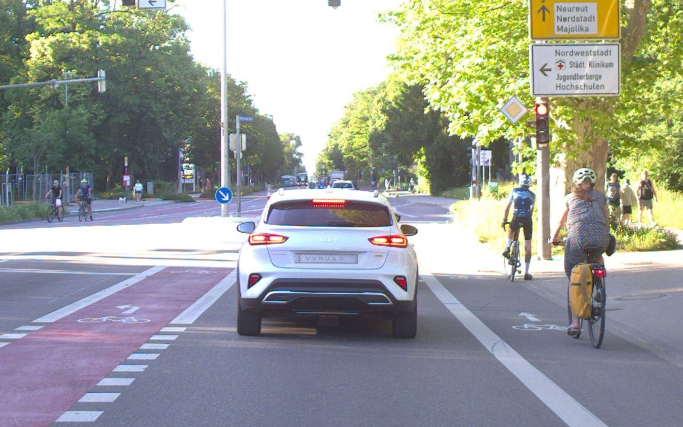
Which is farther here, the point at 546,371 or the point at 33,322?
the point at 33,322

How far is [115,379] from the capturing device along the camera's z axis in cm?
1358

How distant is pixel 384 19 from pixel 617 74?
621 cm

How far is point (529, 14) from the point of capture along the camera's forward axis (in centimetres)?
3912

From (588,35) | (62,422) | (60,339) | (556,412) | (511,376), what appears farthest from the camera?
(588,35)

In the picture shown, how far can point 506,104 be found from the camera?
40037 mm

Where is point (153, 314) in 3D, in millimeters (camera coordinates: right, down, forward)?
(-2143, 1147, 20007)

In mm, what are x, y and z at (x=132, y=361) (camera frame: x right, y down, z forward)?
(-1774, 1247, 14922)

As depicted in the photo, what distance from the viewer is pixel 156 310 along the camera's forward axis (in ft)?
68.5

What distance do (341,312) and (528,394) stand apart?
4.31m

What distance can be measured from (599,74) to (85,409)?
24.6 metres

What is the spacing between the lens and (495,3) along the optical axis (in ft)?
128

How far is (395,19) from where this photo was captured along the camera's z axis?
128 feet

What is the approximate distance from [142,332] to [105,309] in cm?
307

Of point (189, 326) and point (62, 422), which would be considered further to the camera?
point (189, 326)

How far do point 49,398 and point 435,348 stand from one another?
5343 mm

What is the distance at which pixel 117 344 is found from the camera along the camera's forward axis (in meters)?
16.6

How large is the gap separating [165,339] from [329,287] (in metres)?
1.71

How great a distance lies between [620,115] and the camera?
3841cm

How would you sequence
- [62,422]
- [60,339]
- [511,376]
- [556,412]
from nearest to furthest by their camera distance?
[62,422], [556,412], [511,376], [60,339]

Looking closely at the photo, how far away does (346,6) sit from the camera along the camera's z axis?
35.1 metres

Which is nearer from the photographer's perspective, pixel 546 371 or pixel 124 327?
pixel 546 371

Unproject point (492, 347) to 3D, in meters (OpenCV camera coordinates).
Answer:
(1.46, 1.29, 16.95)
